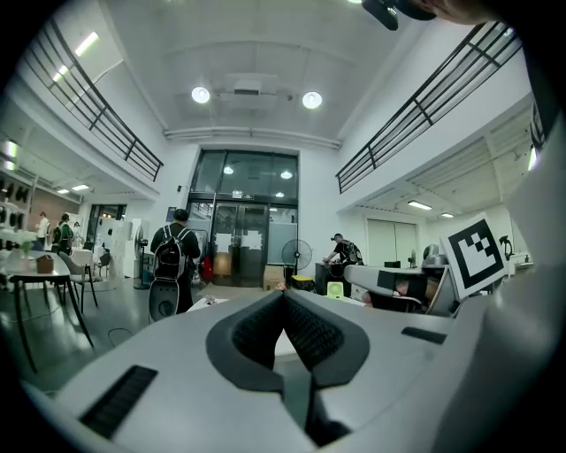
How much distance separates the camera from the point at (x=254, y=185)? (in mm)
Roughly 4701mm.
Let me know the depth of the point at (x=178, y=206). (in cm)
Its depth is about 377.5cm.
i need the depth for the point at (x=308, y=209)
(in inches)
About 176.0in from the camera.
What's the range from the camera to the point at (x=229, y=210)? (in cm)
433.9cm or so.
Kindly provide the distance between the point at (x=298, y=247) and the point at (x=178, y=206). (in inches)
It's about 164.5in.
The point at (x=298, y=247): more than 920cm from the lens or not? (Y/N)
N
